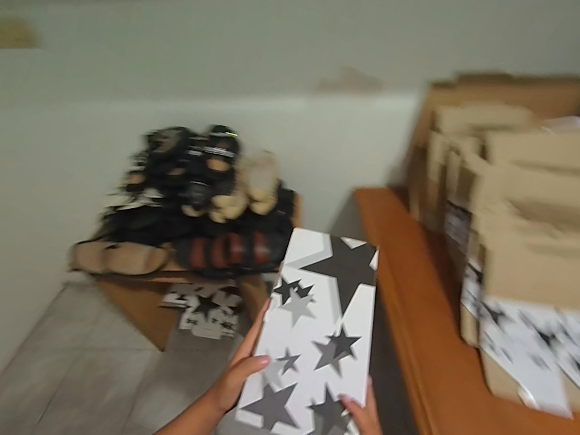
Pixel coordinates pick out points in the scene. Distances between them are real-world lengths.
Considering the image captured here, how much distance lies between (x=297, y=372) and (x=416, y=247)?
661 millimetres

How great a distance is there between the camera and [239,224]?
866 mm

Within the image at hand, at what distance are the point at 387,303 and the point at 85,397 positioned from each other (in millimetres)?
1381

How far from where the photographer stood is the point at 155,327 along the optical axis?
1.331 metres

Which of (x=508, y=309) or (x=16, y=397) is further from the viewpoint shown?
(x=16, y=397)

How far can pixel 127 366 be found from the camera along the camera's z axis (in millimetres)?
1262

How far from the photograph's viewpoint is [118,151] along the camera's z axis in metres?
0.868

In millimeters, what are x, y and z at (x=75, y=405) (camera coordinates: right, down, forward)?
(-938, 819, 1158)

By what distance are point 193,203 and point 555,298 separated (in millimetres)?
950

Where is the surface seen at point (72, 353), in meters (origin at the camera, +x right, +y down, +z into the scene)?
(-1.112, 0.695, 1.355)

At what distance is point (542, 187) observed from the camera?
0.697m

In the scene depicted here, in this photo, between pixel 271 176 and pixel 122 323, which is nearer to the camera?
pixel 271 176

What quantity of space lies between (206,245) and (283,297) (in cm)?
46.5

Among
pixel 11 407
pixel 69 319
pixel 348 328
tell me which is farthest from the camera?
pixel 69 319

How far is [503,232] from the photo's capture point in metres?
0.633

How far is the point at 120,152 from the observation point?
0.873m

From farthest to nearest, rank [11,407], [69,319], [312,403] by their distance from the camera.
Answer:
[69,319] → [11,407] → [312,403]

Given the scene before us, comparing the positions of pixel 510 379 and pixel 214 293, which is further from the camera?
pixel 214 293

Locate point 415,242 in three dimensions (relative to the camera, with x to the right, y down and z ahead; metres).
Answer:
(0.408, 0.080, 0.867)

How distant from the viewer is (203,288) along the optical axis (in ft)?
4.279

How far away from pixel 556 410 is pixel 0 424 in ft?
6.333

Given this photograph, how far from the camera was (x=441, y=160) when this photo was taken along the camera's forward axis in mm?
823

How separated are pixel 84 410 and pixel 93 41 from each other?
141.9 cm
